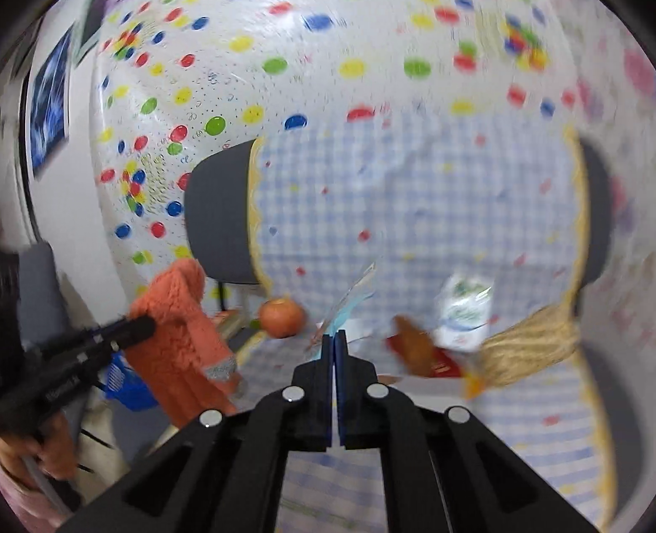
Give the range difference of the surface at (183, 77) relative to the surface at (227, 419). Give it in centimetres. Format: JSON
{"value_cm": 34.3}
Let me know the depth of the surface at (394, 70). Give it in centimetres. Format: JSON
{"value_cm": 37.3}
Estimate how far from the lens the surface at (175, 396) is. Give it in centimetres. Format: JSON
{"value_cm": 16.1}
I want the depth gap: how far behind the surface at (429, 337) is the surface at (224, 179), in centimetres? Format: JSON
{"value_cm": 9.6}
